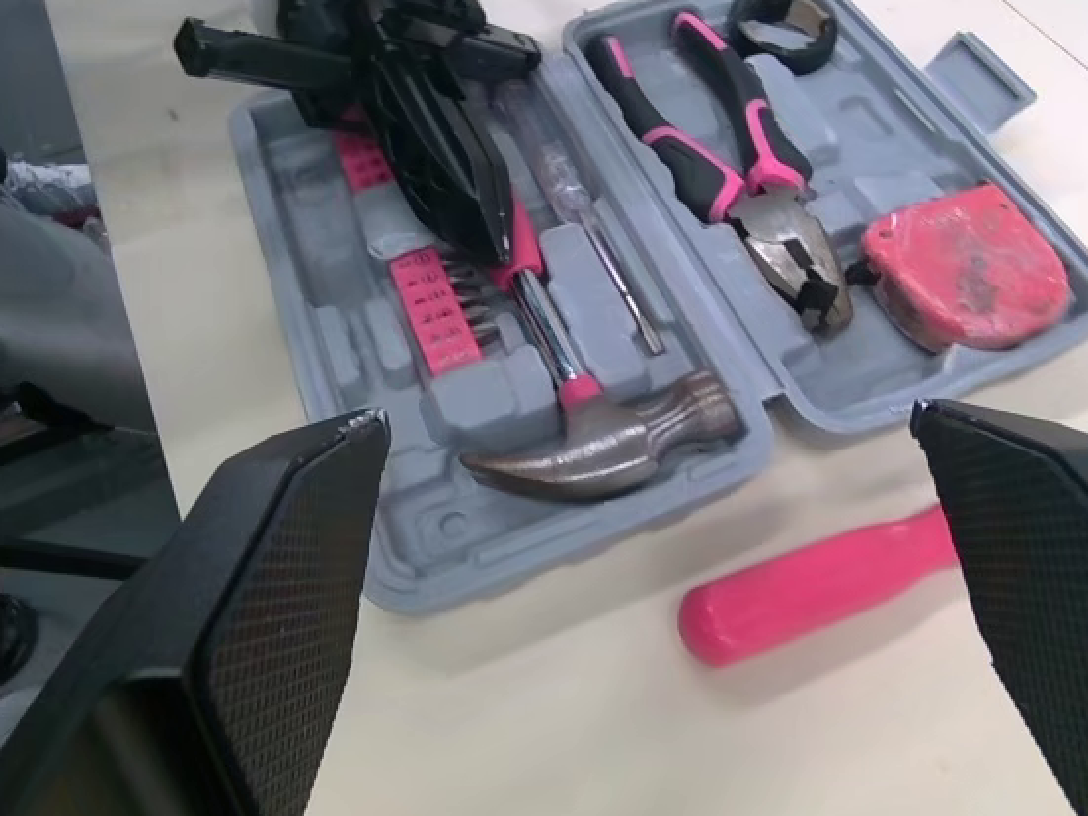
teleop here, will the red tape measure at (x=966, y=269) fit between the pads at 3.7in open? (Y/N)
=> Y
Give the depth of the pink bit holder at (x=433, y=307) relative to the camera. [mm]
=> 238mm
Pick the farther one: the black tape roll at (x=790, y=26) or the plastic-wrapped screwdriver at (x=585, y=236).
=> The black tape roll
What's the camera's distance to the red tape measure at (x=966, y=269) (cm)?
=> 24.6cm
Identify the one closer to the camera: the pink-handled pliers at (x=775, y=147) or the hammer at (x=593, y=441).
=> The hammer
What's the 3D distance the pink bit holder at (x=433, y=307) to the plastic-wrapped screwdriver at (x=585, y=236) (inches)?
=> 2.2in
